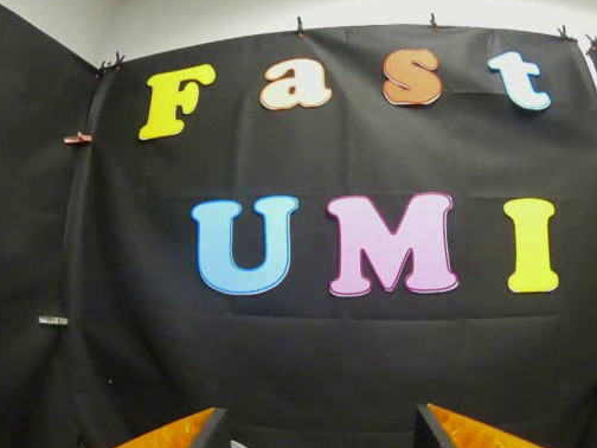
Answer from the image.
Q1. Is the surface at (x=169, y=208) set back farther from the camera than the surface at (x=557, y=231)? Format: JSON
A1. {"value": true}

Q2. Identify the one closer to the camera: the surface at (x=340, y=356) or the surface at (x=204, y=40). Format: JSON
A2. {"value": "surface at (x=340, y=356)"}

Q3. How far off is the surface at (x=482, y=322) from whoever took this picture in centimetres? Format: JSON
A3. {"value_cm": 96.3}

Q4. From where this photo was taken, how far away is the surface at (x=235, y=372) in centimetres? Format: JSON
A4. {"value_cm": 100.6}

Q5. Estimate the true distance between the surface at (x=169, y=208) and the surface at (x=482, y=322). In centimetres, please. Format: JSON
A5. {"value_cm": 104.0}

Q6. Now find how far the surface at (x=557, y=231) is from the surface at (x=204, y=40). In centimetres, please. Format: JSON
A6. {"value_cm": 173.4}

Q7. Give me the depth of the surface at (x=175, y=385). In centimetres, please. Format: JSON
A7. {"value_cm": 102.8}

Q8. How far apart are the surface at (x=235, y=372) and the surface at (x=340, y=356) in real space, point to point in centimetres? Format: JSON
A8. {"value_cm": 30.2}

